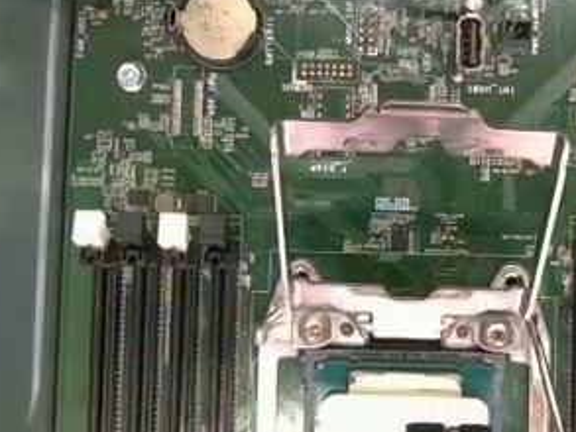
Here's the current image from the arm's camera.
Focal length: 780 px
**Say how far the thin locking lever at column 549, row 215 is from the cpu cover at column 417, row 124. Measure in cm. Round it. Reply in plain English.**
About 4 centimeters apart.

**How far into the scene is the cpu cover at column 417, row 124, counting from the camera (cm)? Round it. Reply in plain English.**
I'd say 20 centimeters.

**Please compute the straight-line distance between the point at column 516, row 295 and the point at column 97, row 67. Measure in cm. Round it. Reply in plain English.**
roughly 13 centimeters

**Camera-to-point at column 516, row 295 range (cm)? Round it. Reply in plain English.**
Looks like 20 centimeters.

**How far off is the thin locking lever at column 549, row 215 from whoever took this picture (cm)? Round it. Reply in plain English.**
Its depth is about 20 centimeters.

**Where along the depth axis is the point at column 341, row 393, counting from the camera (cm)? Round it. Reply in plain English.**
About 20 centimeters from the camera.

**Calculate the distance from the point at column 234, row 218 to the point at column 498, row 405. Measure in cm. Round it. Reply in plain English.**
Roughly 8 centimeters in a straight line.

